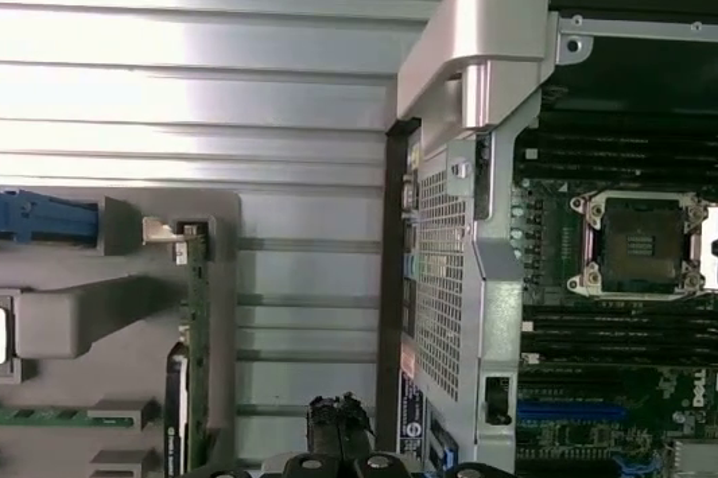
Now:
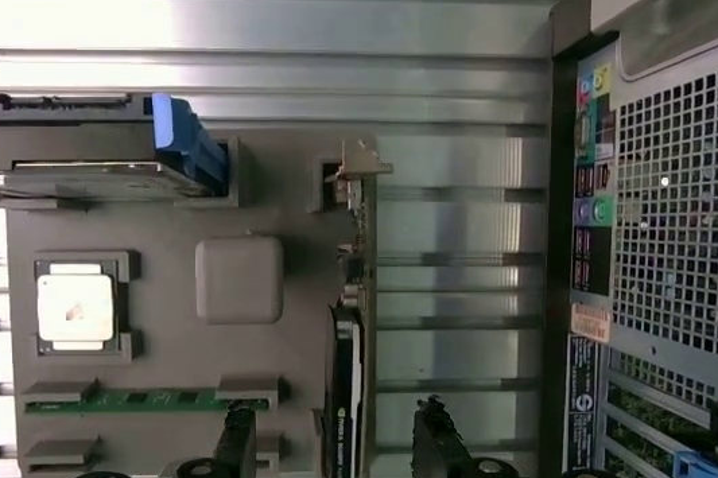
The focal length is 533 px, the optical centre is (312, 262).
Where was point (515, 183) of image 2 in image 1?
[361, 237]
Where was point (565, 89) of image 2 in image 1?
[397, 160]
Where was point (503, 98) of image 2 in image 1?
[350, 164]
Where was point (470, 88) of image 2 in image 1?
[322, 155]
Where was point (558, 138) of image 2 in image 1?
[390, 201]
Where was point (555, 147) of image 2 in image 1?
[387, 209]
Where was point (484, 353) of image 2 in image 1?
[330, 383]
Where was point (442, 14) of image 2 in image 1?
[298, 92]
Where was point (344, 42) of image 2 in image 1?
[214, 115]
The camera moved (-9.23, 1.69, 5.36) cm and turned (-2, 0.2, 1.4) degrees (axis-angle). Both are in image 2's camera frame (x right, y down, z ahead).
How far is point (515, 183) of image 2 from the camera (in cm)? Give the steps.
Same point in image 1: (361, 237)
Lens distortion: small
Corrected for the turn = (361, 237) rotated by (2, -0.2, -1.4) degrees = (358, 217)
Disparity in x = 358 - 515 = -157 px
Pixels from centre = 358 - 312 = 46 px
Depth = (focal length × move right - pixels from centre × move ahead) / disparity = (533 × (-9.23) - 46 × 5.36) / (-157) = (-4919.59 - 246.56) / (-157) = -5166.15 / (-157) = 32.9 cm
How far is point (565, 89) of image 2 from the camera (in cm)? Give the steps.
Same point in image 1: (397, 160)
Lens distortion: small
Corrected for the turn = (397, 160) rotated by (2, -0.2, -1.4) degrees = (393, 139)
Disparity in x = 393 - 565 = -172 px
Pixels from centre = 393 - 312 = 81 px
Depth = (focal length × move right - pixels from centre × move ahead) / disparity = (533 × (-9.23) - 81 × 5.36) / (-172) = (-4919.59 - 434.16) / (-172) = -5353.75 / (-172) = 31.1 cm
